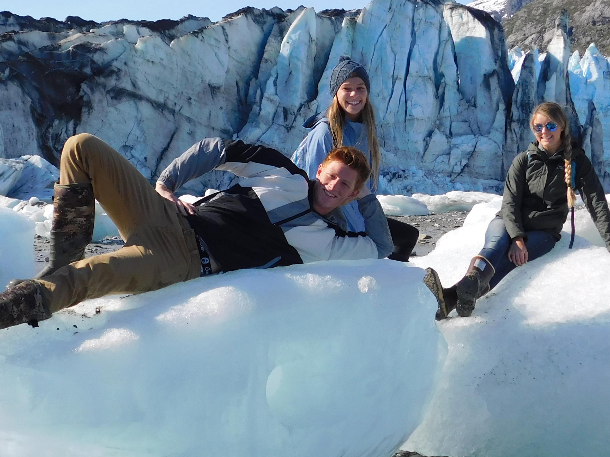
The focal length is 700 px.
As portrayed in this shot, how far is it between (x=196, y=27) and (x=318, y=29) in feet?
12.9

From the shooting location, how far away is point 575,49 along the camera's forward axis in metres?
60.0

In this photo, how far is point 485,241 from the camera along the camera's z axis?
3453 mm

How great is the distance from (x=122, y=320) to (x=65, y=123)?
60.5 feet

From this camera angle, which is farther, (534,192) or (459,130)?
(459,130)

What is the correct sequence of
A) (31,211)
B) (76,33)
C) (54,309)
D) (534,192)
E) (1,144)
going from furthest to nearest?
(76,33)
(1,144)
(31,211)
(534,192)
(54,309)

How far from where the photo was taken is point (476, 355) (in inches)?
114

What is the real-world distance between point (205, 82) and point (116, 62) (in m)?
2.71

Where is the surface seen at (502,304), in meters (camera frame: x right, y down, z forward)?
(0.84, 0.32, 3.13)

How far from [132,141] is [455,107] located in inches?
409

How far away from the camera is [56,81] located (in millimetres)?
19223

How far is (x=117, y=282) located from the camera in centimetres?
217

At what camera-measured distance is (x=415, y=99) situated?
22.4 metres

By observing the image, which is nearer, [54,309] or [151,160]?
[54,309]

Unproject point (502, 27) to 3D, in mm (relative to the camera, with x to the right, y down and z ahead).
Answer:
(7010, -7214, 25561)

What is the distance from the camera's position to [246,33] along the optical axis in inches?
840

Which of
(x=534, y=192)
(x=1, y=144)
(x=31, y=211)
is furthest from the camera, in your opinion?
(x=1, y=144)

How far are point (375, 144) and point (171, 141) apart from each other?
17.6 meters

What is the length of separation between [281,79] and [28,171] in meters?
8.50

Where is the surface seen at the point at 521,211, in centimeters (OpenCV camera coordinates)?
(105, -9, 356)

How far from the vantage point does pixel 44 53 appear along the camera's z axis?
19592 mm

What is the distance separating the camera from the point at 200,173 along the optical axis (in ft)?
9.02

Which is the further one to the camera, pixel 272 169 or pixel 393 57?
pixel 393 57
